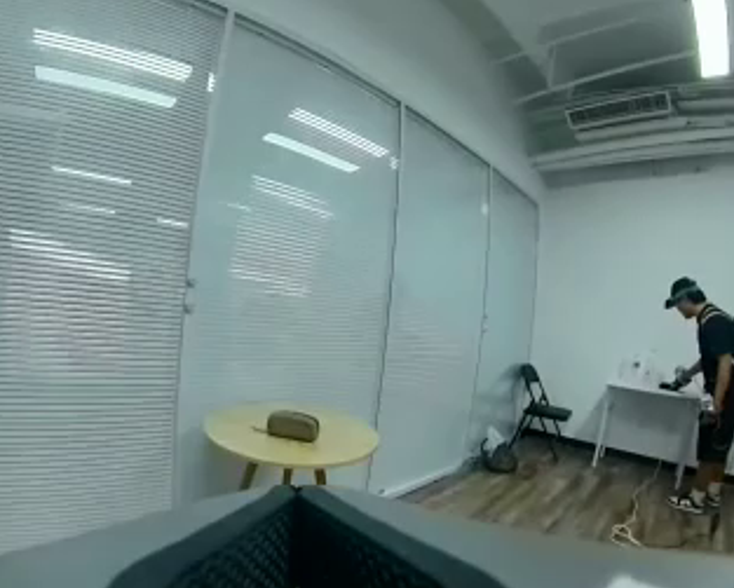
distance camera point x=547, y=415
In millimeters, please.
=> 2986
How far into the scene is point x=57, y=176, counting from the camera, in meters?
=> 0.841
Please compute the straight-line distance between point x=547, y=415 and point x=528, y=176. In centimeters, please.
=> 220.1
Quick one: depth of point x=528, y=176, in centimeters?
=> 335.5
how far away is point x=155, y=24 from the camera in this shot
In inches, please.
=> 40.7
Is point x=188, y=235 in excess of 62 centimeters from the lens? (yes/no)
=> yes
